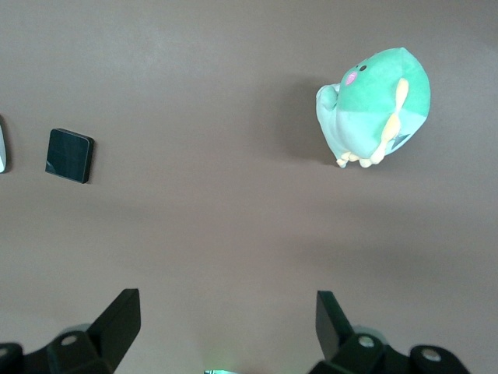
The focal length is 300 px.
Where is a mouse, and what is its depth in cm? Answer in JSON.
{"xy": [1, 144], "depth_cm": 54.3}
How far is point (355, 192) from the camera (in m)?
0.53
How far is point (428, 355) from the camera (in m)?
0.10
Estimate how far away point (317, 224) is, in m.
0.55
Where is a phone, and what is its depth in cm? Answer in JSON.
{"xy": [68, 154], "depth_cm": 52.8}
